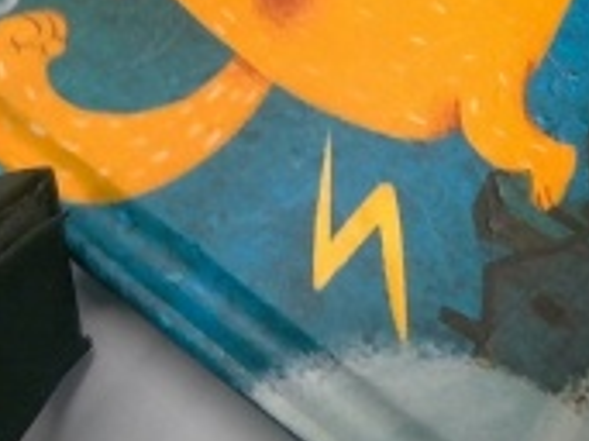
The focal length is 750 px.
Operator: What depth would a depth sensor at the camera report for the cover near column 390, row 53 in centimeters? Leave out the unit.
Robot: 10.8
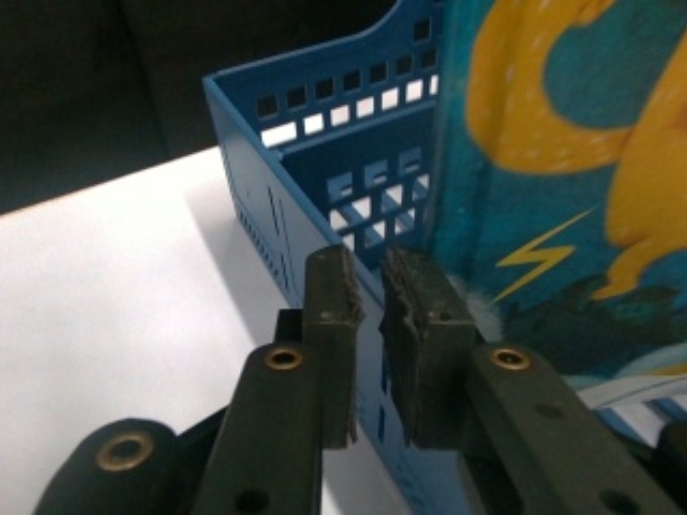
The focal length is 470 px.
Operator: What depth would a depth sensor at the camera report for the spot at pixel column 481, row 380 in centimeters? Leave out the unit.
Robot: 6.7
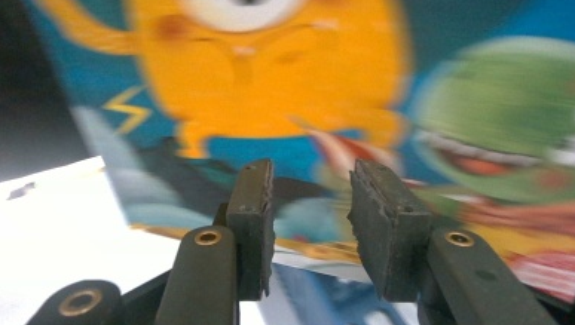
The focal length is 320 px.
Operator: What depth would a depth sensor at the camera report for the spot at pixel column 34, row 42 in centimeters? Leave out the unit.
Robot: 81.3
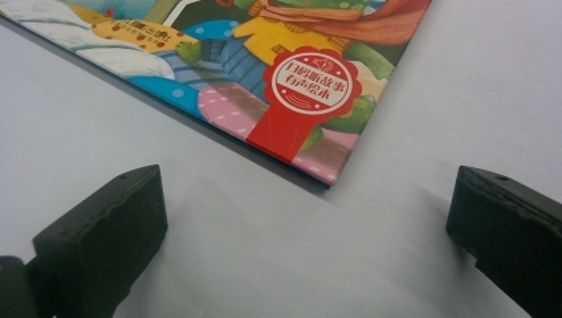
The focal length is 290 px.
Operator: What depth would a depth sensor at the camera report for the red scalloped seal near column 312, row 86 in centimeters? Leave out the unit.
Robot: 11.1
